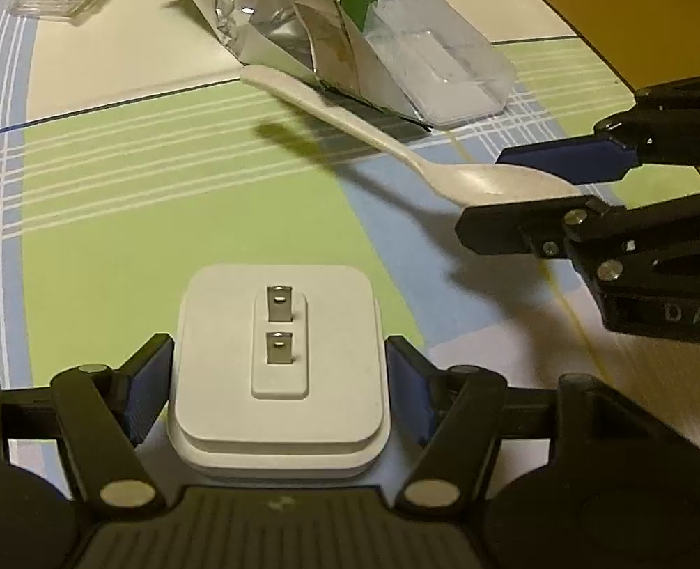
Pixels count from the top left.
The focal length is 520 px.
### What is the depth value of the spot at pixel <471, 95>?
It's about 28.5 cm away.

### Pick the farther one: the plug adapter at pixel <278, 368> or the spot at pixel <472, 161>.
The spot at pixel <472, 161>, it's more distant.

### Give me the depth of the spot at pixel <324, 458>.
Approximately 12.8 cm.

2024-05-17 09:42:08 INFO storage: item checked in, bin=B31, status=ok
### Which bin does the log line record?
The log line records bin B31.

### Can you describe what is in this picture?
A black gripper is around a white plug adapter with two metal prongs on a patterned tablecloth, while another gripper at the right holds a pale spoon near some packaging.

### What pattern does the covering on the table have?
Colored blocks with white stripes

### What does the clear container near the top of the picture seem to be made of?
It seems to be made of transparent plastic.

